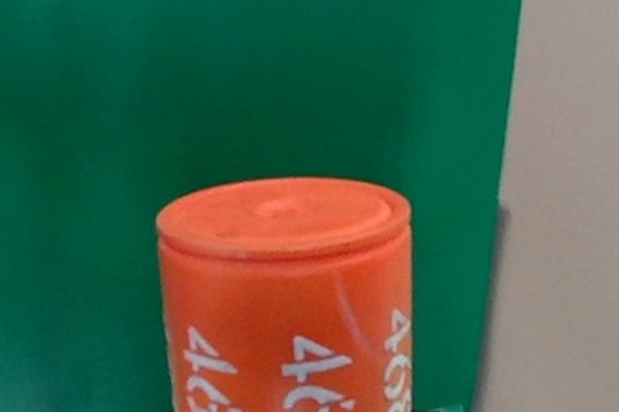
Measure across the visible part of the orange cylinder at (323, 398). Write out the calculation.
True size ≈ 4.2 cm
Endpoints: (173, 399), (410, 398)
Size in pixels = √((410 − 173)² + (399 − 398)²) = 237 px
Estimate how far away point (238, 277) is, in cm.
11.4
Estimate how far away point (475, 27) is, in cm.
21.2
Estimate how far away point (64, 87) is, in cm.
18.0
